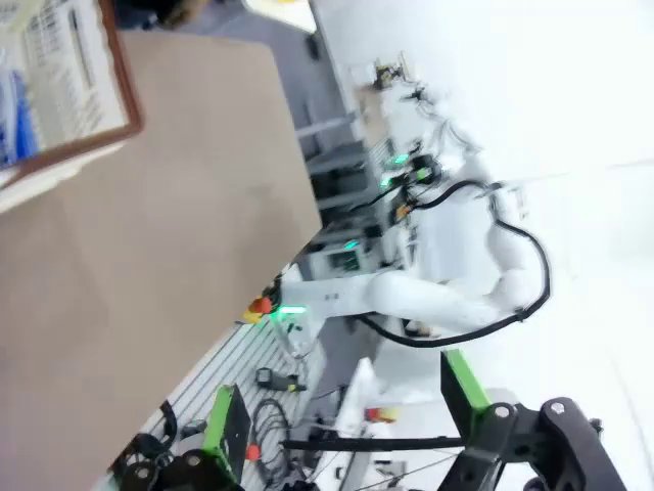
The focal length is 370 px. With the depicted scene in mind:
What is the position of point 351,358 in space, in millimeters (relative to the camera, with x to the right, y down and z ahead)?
(297, 1019, 3494)

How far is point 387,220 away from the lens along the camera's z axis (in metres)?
2.531

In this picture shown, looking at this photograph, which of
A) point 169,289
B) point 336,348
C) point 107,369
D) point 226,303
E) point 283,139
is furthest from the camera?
point 336,348

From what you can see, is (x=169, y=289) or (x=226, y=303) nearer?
(x=169, y=289)

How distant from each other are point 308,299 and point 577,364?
9.723 feet

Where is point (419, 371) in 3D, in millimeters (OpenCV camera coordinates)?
(910, 1086, 3207)

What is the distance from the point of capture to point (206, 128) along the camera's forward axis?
2.364 feet

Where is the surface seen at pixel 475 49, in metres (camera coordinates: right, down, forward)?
(1.656, -2.171, 3.303)

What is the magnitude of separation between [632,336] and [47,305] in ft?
13.470

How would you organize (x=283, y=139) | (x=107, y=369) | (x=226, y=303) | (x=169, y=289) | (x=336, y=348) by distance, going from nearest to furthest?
(x=107, y=369) < (x=169, y=289) < (x=226, y=303) < (x=283, y=139) < (x=336, y=348)

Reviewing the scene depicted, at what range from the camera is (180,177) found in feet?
2.082

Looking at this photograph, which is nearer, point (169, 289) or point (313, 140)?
point (169, 289)

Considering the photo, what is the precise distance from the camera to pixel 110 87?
0.284 m

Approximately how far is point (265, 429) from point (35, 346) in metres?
0.731

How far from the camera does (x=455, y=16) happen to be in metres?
3.186

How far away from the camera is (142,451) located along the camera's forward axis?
55.4cm

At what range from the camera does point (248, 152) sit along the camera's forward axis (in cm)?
86.5

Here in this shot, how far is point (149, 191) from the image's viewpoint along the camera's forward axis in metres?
0.560

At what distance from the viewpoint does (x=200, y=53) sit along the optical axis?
0.715 meters

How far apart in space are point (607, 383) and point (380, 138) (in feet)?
9.089

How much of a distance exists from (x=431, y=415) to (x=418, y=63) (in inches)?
136.02

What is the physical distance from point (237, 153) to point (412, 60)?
11.701 ft

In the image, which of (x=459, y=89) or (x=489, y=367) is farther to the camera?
(x=459, y=89)
